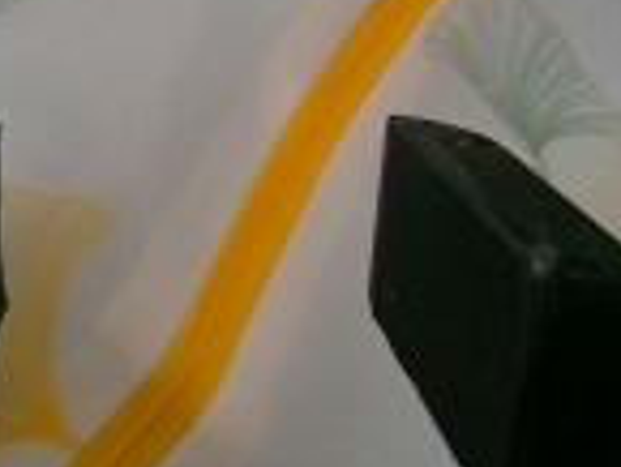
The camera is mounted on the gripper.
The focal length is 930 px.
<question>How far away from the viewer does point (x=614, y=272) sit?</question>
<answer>I'd say 8.2 cm.</answer>
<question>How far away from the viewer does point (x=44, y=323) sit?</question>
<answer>I'd say 14.9 cm.</answer>
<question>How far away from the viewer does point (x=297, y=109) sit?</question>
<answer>I'd say 18.4 cm.</answer>
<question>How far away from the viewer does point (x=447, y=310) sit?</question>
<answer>I'd say 9.5 cm.</answer>
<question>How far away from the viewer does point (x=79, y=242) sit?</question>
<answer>I'd say 15.6 cm.</answer>
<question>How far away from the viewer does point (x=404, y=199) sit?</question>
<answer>I'd say 10.6 cm.</answer>
